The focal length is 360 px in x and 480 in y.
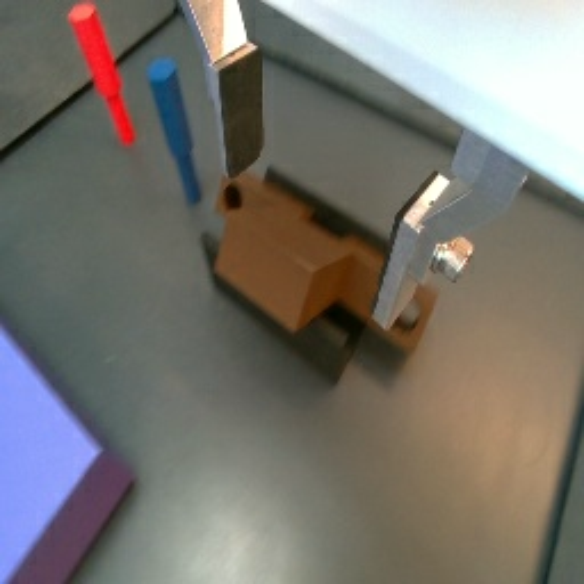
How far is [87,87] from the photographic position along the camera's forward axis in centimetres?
43.1

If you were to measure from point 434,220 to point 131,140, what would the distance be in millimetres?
366

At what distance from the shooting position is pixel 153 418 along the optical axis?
0.257 m

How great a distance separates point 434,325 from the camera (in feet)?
0.919

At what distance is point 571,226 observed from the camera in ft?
1.035

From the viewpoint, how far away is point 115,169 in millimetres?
367

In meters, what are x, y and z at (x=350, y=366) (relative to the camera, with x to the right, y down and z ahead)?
(0.049, 0.040, 0.269)

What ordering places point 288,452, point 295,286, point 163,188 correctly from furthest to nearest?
point 163,188 > point 288,452 > point 295,286

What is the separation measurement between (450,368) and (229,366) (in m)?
0.166

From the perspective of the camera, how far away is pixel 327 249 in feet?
0.751

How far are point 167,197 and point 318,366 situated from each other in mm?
198

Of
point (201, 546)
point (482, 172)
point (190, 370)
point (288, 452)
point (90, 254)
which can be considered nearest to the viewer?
point (482, 172)

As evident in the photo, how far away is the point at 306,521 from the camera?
0.225 m

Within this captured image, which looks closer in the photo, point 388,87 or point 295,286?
point 295,286

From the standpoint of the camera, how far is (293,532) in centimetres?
22.3

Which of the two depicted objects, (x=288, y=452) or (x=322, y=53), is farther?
(x=322, y=53)

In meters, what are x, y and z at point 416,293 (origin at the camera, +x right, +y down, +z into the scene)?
(0.087, -0.001, 0.236)

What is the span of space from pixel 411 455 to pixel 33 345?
11.68 inches

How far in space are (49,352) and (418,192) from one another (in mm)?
293

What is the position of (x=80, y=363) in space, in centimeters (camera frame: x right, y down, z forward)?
(-15.9, 4.1, 27.7)

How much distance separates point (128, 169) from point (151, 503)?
0.251m

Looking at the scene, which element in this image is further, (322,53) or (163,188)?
(322,53)

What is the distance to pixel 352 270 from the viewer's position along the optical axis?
25.2 centimetres
